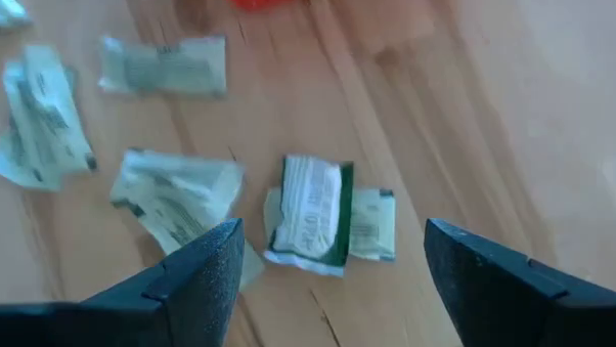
> what's the gap in depth from the spot at (200, 318) to the spot at (428, 285)
Report lengths in cm. Just the number.
8
> Let me know the depth of the sachet at (313, 211). Report lengths in cm. Just the number.
14
> Camera distance of the spot at (76, 132)? Report lengths in cm. Just the number.
16
> What distance is the spot at (447, 171) from the camera at? Report lengths in cm. Just the number.
16
> For the log: distance between the spot at (447, 171) and the sachet at (313, 211)? Report lengths in cm. Just the number.
7
> From the camera, how far is the spot at (465, 191)? Report lengths in cm. Just the number.
15
